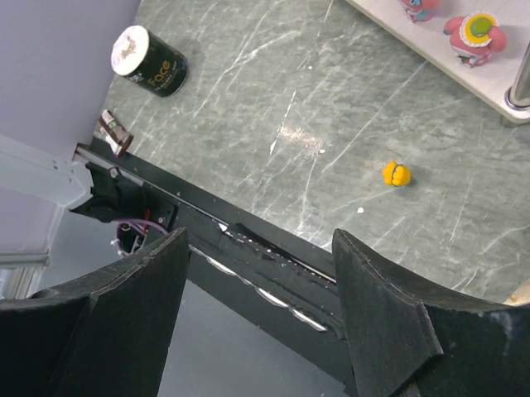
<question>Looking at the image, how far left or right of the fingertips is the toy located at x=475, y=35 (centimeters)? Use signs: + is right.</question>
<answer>+19.6</answer>
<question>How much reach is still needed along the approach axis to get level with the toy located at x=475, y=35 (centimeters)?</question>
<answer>23.2</answer>
